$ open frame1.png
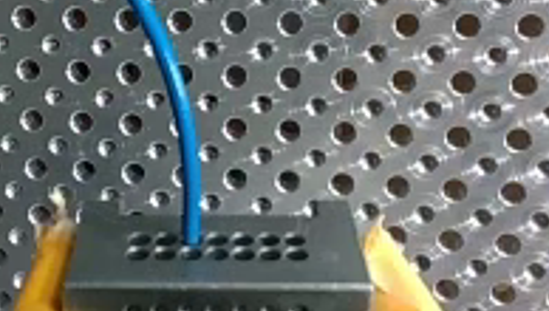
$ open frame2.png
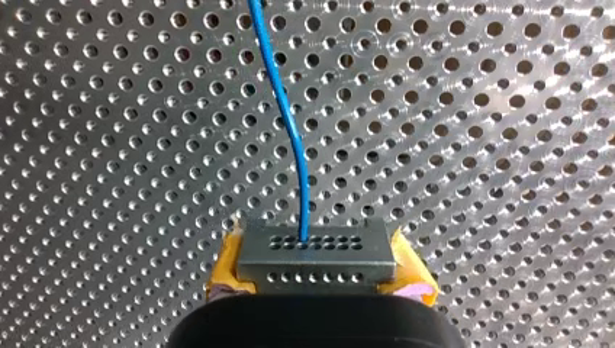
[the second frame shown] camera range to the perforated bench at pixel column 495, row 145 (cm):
27
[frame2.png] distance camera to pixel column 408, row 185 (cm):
29
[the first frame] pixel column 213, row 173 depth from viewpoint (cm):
33
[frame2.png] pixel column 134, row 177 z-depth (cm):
31
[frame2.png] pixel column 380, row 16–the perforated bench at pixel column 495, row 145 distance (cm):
11
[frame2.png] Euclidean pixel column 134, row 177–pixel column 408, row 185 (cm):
19
